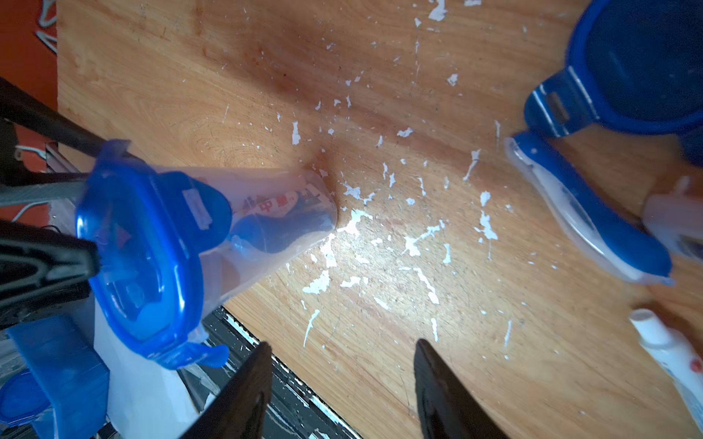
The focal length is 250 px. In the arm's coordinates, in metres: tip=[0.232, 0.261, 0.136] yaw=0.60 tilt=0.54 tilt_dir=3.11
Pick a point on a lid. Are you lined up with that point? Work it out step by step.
Lid: pixel (152, 218)
Going straight down, the gripper lands at: (409, 257)
Gap right in the picture ≈ -0.072 m
Gap up in the picture ≈ 0.048 m
Picture right, in the arm's axes = (cos(yaw), sin(yaw)) = (cos(0.60), sin(0.60)) = (0.825, 0.565)
Picture up, in the arm's axes = (-sin(yaw), cos(yaw)) = (-0.565, 0.825)
Move = gap right × picture right + gap up × picture up = -0.072 × (0.825, 0.565) + 0.048 × (-0.565, 0.825) = (-0.087, -0.001) m
Target = tip + move = (0.232, 0.261) + (-0.087, -0.001) = (0.145, 0.260) m
Length of the move = √((-0.087)² + (-0.001)²) = 0.087 m
Lined up (within 0.02 m)? 0.087 ≥ 0.02, so no
